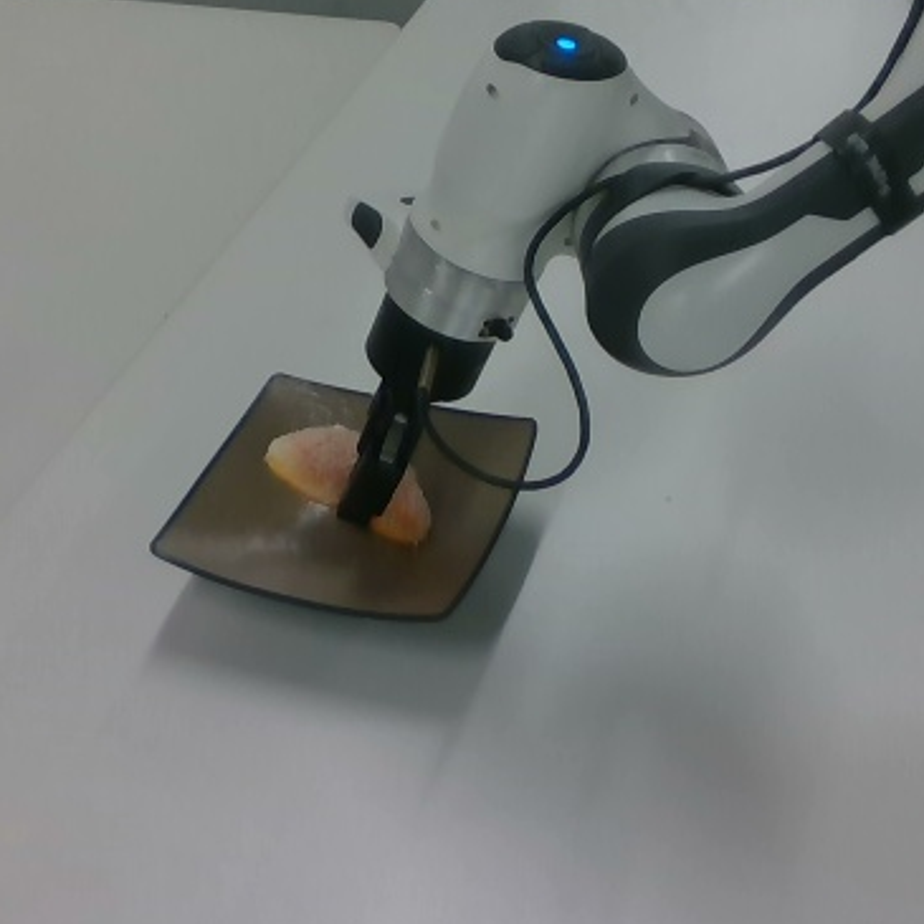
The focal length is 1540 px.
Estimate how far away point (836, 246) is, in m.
0.793
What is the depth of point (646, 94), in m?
0.849
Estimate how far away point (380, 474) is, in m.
0.945
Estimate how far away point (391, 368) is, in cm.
93.5
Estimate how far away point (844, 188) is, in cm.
77.5
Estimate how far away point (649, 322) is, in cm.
79.7
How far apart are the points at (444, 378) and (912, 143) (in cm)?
30.2
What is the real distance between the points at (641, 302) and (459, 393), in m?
0.179
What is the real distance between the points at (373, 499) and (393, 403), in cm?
7.1
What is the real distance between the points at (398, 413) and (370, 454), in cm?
3.2
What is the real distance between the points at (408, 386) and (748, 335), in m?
0.217
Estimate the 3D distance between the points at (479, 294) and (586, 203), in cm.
7.9
